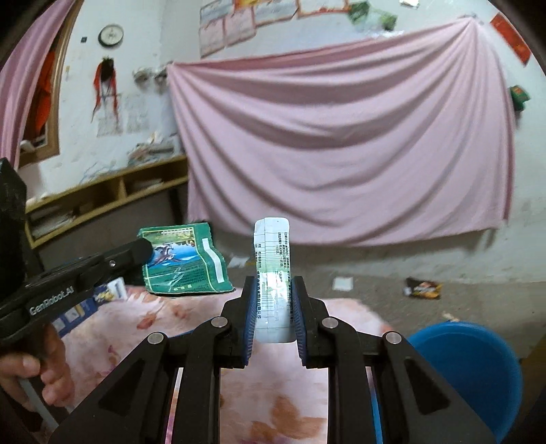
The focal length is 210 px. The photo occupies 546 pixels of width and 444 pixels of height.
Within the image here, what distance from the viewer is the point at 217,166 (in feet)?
3.423

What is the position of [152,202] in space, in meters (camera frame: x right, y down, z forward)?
(-0.812, -0.172, 1.277)

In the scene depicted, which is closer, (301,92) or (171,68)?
(301,92)

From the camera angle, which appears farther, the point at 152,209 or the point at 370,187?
the point at 152,209

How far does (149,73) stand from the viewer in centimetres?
94.4

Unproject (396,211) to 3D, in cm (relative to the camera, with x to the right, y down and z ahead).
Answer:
(54.0, -6.9, 78.3)

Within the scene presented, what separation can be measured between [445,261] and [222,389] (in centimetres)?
118.3

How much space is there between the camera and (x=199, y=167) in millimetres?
1077

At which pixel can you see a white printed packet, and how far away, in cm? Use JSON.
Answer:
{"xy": [273, 260], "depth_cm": 12.6}

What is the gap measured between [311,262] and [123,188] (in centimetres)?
105.2

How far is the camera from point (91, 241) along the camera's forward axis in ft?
2.863

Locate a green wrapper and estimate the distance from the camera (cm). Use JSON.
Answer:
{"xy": [184, 263], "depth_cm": 15.3}

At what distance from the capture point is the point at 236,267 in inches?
49.90

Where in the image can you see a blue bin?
[471,369]

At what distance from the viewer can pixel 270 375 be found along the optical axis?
18.8 cm

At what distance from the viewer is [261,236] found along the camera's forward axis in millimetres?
135

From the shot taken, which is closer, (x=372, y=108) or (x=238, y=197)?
(x=372, y=108)

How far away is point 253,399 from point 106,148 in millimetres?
1352

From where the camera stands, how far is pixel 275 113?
0.873 m

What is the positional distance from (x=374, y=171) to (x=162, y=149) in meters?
1.120
